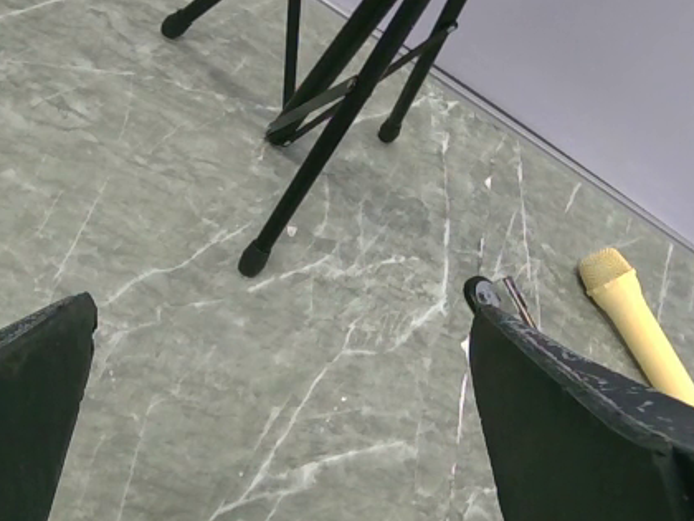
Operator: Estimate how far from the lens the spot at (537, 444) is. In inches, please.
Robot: Roughly 4.3 in.
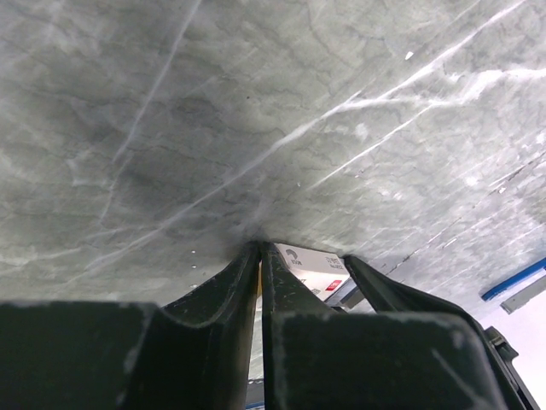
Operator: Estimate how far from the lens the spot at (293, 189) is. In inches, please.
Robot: Roughly 5.2 in.
